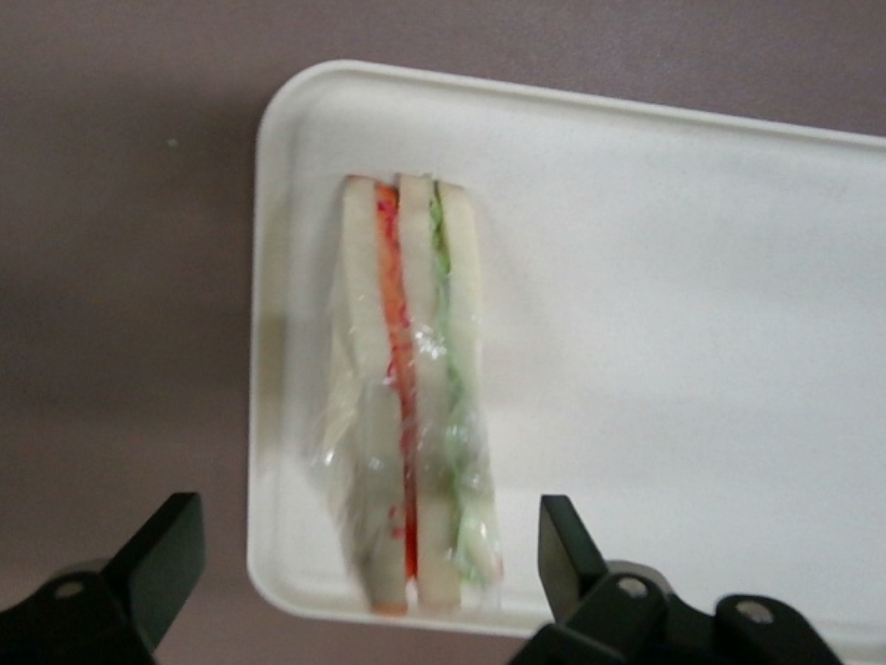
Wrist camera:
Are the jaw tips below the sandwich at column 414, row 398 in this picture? yes
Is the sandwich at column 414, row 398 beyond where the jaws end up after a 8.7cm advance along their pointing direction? no
